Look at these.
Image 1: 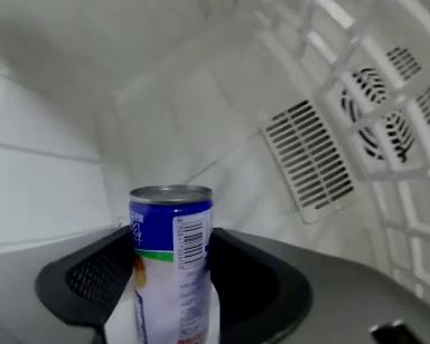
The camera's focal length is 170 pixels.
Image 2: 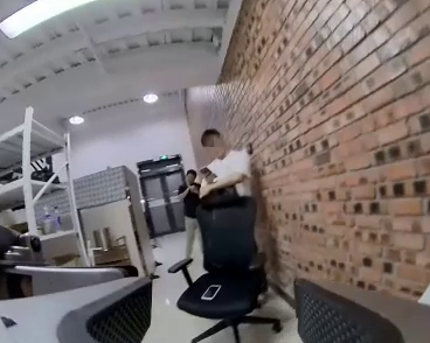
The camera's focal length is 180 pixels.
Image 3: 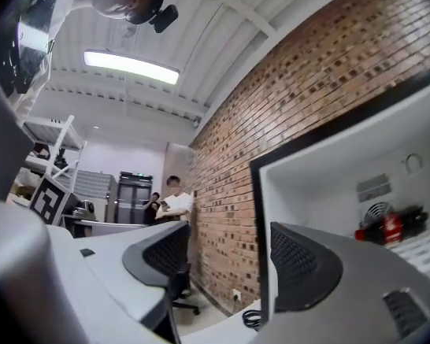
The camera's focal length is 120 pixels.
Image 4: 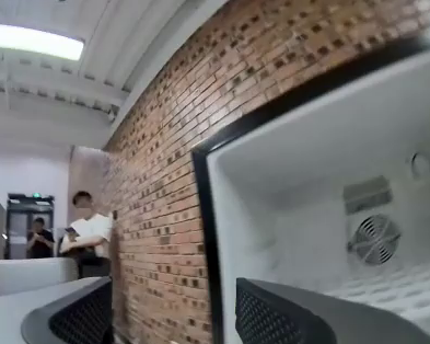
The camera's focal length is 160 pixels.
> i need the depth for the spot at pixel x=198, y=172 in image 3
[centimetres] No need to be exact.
180 centimetres
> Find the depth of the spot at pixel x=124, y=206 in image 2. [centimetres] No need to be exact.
236 centimetres
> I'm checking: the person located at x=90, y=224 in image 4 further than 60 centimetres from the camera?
yes
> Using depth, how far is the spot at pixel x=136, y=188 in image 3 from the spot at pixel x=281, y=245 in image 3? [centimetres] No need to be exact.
722 centimetres
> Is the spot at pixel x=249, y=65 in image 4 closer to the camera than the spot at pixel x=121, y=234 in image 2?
yes
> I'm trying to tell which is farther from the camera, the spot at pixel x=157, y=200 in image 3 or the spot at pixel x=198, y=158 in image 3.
the spot at pixel x=157, y=200 in image 3
